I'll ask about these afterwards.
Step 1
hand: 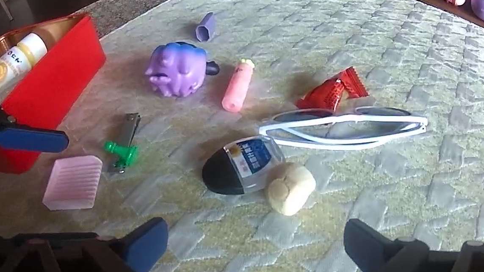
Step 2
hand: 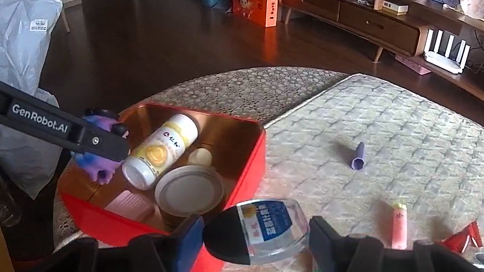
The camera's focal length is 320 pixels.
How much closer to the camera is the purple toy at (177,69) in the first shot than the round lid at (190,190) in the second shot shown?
9.4 cm
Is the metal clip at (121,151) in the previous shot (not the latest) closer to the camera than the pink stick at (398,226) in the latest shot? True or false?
true
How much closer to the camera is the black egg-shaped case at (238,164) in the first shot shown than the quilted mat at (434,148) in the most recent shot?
24.5 cm
